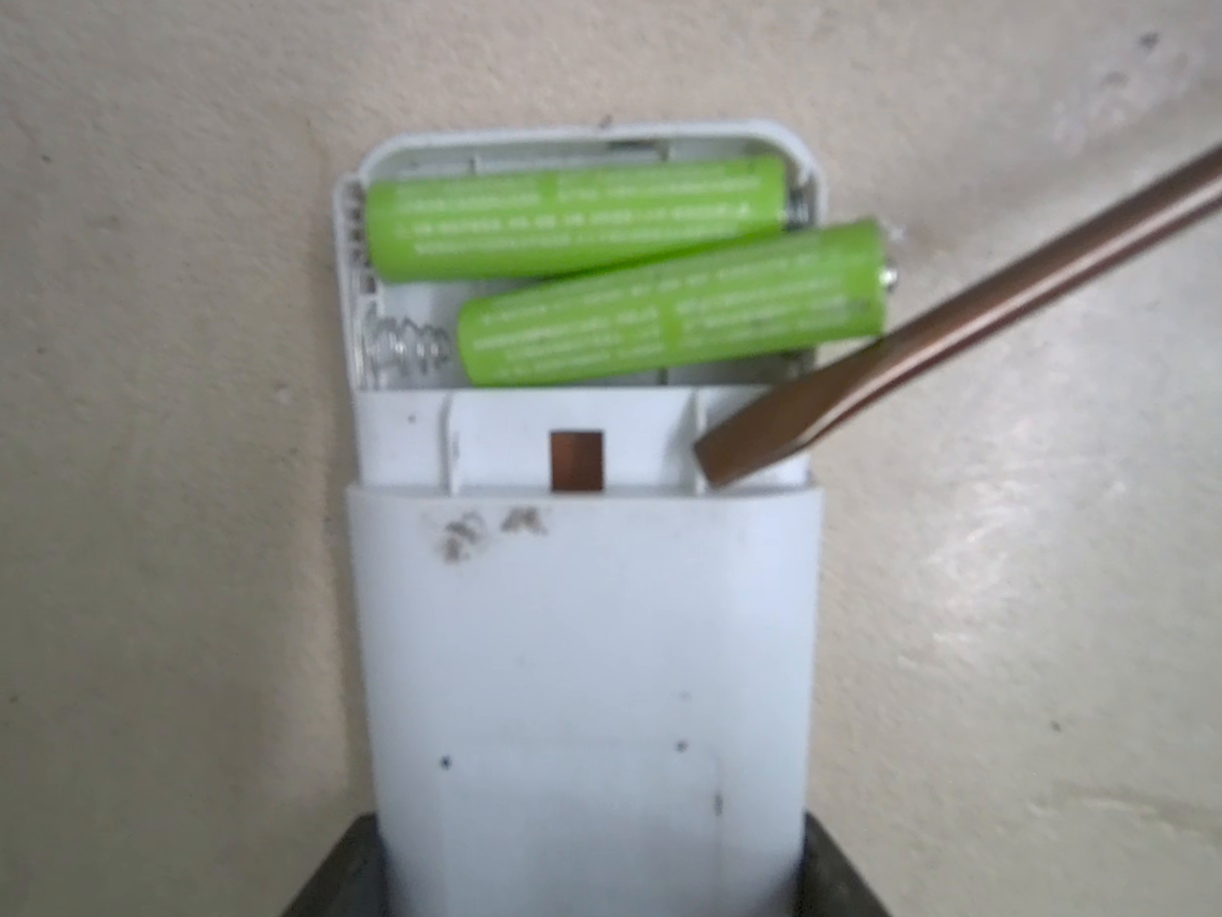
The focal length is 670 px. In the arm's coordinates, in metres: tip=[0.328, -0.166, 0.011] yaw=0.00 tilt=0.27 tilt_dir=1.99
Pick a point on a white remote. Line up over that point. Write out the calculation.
White remote: pixel (586, 720)
Going straight down, the gripper lands at: (577, 857)
Offset right in the picture ≈ 0.002 m
Offset up in the picture ≈ 0.029 m
Picture right, in the arm's axes = (cos(yaw), sin(yaw)) = (cos(0.00), sin(0.00)) = (1.000, 0.000)
Picture up, in the arm's axes = (-sin(yaw), cos(yaw)) = (0.000, 1.000)
Move = offset right * picture right + offset up * picture up = 0.002 * (1.000, 0.000) + 0.029 * (0.000, 1.000) = (0.002, 0.029) m
Goal = tip + move = (0.328, -0.166) + (0.002, 0.029) = (0.330, -0.137) m
Length of the move = sqrt(0.002^2 + 0.029^2) = 0.029 m
Already lined up (within 0.02 m)? 0.029 >= 0.02, so no
